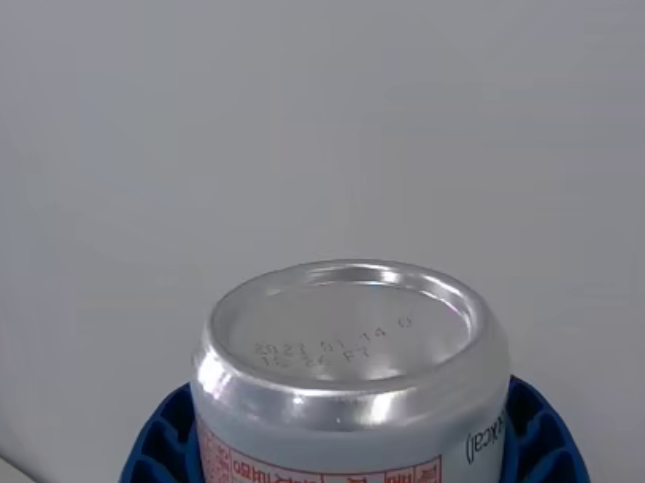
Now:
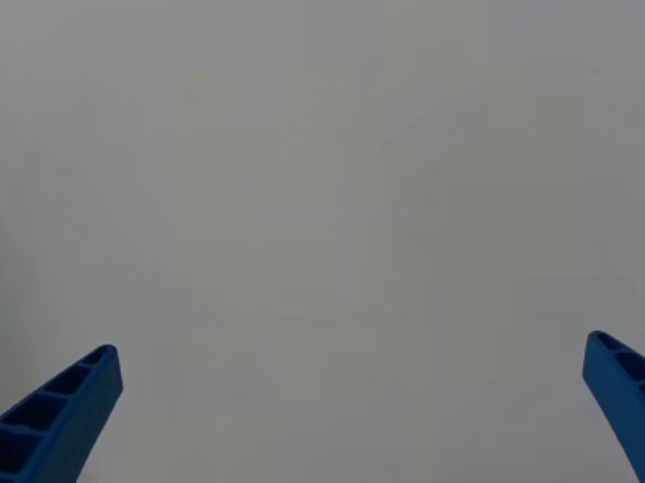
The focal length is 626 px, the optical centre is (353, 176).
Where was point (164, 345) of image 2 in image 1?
[102, 317]
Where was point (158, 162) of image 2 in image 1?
[75, 102]
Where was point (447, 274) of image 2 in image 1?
[429, 235]
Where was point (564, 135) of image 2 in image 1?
[587, 52]
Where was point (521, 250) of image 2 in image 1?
[525, 205]
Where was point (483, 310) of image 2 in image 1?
[475, 281]
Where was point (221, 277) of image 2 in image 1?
[159, 239]
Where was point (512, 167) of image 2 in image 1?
[514, 97]
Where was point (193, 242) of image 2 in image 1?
[123, 198]
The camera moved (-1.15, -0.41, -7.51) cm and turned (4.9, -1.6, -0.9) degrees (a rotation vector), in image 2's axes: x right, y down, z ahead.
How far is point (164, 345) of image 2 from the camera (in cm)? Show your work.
In image 1: (102, 317)
Lens distortion: small
With the camera's turn undone = (102, 317) rotated by (-4.9, 1.6, 0.9) degrees = (114, 369)
Shift in x = 114 − 164 = -50 px
Pixels from centre = 114 − 353 = -239 px
Depth = (focal length × move right − pixels from centre × move ahead) ÷ shift = (626 × (-1.15) − (-239) × (-7.51)) ÷ (-50) = (-719.9 − 1794.89) ÷ (-50) = -2514.79 ÷ (-50) = 50.3 cm
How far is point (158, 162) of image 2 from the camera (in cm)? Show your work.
In image 1: (75, 102)
Lens distortion: small
With the camera's turn undone = (75, 102) rotated by (-4.9, 1.6, 0.9) degrees = (98, 152)
Shift in x = 98 − 158 = -60 px
Pixels from centre = 98 − 353 = -255 px
Depth = (focal length × move right − pixels from centre × move ahead) ÷ shift = (626 × (-1.15) − (-255) × (-7.51)) ÷ (-60) = (-719.9 − 1915.05) ÷ (-60) = -2634.95 ÷ (-60) = 43.9 cm
